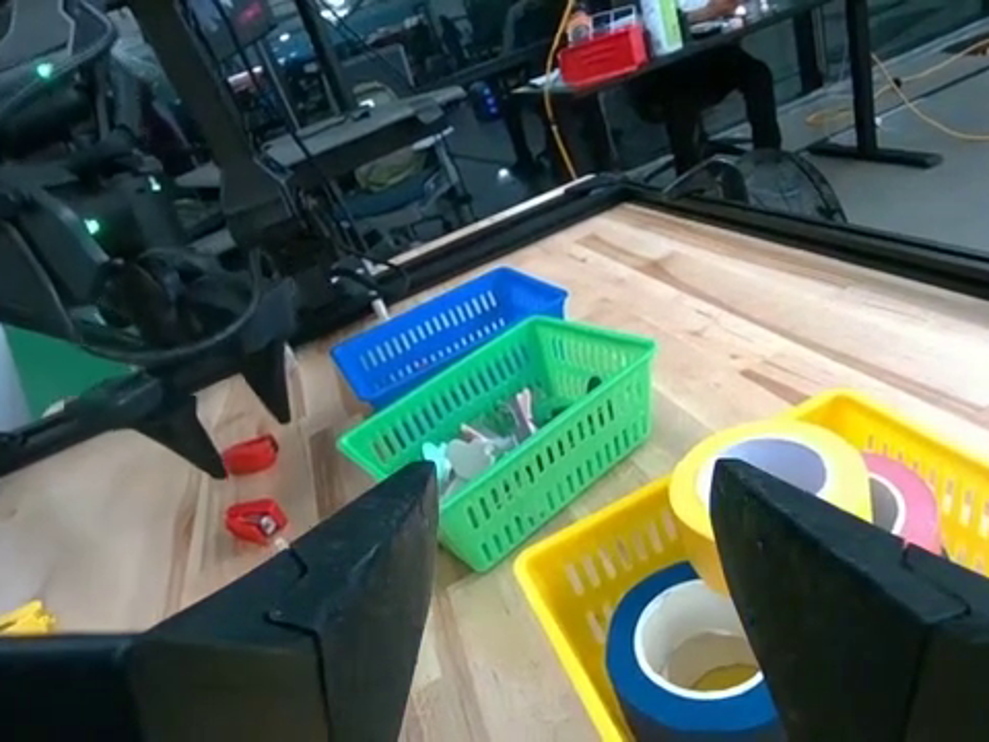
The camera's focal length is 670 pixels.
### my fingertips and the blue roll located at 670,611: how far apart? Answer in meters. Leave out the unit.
0.127

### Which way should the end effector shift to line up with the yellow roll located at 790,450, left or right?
right

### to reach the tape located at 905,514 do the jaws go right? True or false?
True.

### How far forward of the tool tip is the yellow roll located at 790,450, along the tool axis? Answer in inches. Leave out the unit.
4.2

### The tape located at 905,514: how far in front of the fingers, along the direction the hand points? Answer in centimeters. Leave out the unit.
8.9

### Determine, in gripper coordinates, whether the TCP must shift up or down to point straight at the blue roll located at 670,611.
down

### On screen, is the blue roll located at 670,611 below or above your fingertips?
Below.

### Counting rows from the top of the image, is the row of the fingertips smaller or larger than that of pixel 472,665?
Smaller.

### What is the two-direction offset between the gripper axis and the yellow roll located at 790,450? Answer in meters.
0.080 right and 0.048 down

